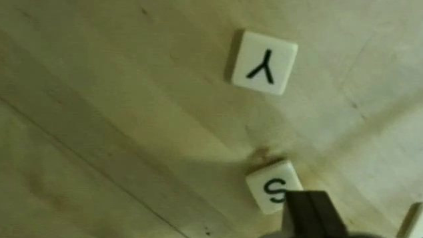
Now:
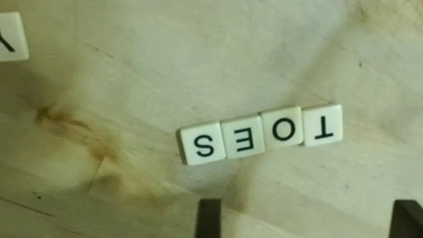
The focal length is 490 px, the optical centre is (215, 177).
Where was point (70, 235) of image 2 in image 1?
out of view
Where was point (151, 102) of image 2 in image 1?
[379, 176]
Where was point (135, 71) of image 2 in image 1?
[381, 141]
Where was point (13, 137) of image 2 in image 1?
[215, 166]
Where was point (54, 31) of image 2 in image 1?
[321, 73]
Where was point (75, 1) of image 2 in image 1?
[361, 51]
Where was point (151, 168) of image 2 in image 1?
out of view
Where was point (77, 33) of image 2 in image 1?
[343, 84]
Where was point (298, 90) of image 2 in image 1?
out of view
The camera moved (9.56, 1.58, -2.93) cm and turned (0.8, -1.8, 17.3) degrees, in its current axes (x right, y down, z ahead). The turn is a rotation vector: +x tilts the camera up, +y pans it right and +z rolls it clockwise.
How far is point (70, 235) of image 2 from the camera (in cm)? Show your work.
Same point in image 1: out of view, so can't triangulate
Depth ≈ 24.8 cm
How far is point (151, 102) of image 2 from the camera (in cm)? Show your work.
Same point in image 1: (379, 176)
Lens distortion: small
With the camera's turn undone = (379, 176) rotated by (-0.8, 1.8, -17.3) degrees = (389, 131)
Parallax in x = 389 - 151 = 238 px
Pixels from centre = 389 - 215 = 174 px
Depth = (focal length · move right - pixels from centre · move ahead) / parallax = (490 · 9.56 - 174 · (-2.93)) / 238 = (4684.4 - (-509.82)) / 238 = 5194.22 / 238 = 21.8 cm
